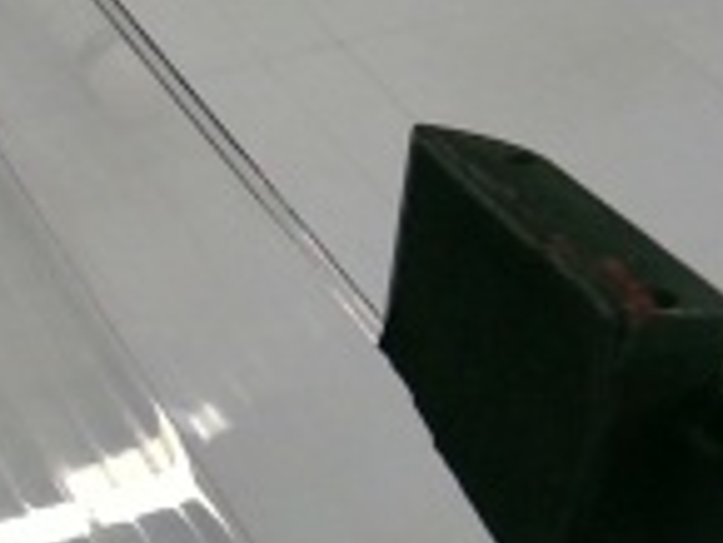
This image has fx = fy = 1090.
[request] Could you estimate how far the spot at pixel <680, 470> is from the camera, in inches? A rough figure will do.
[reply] 4 inches
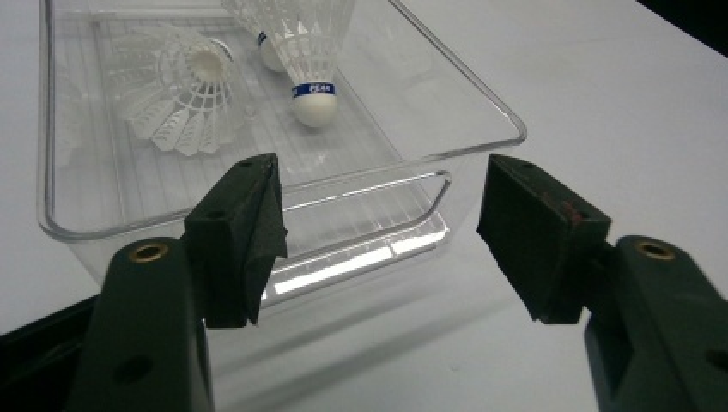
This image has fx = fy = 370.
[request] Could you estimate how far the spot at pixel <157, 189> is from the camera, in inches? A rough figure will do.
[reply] 7 inches
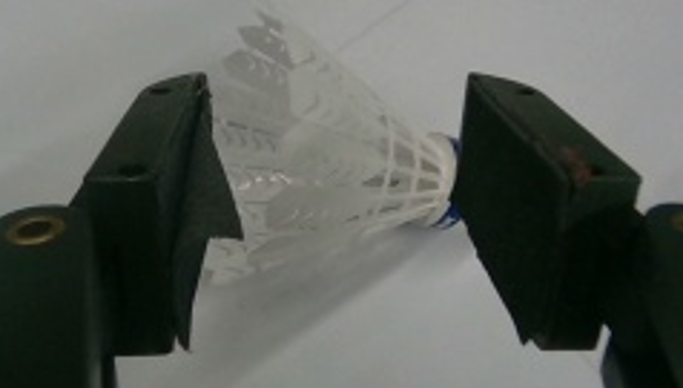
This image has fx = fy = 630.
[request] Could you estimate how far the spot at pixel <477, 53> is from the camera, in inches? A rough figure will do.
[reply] 8 inches
